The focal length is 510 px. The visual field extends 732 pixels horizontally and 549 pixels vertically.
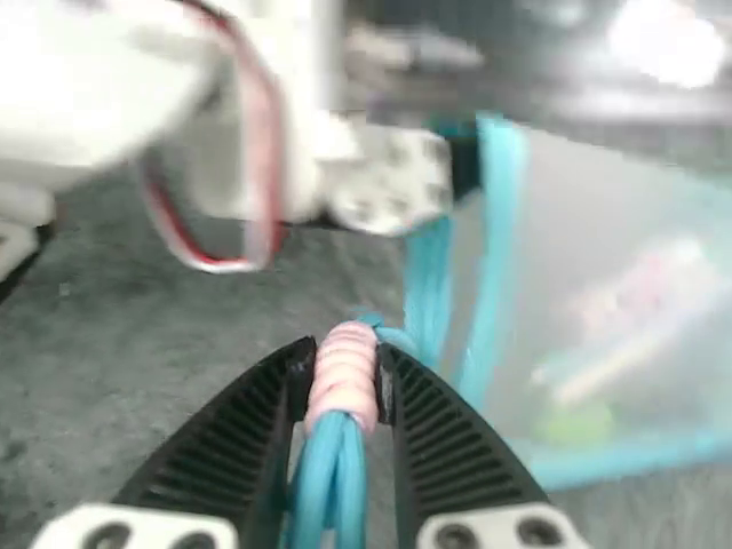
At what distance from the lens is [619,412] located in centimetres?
26.2

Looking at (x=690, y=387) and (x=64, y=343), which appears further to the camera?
(x=690, y=387)

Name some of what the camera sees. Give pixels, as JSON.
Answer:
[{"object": "pink-beaded pull cord", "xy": [340, 383]}]

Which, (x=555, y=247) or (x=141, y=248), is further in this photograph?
(x=555, y=247)

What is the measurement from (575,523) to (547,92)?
0.707 feet

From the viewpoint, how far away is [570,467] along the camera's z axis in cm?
25.2

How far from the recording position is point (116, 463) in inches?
8.09

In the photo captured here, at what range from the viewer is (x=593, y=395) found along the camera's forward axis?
0.257 m

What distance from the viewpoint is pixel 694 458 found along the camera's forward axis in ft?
0.894

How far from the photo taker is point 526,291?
24.7 centimetres

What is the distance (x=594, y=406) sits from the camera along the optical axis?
25.7cm

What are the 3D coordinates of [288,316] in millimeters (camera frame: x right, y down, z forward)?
(-38, 18, 224)

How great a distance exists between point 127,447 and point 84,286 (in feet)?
0.219

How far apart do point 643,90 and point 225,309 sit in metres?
0.247

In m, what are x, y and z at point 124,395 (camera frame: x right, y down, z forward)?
(-0.101, 0.048, 0.208)

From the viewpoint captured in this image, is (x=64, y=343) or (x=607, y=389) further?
(x=607, y=389)

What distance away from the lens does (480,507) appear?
0.081 metres
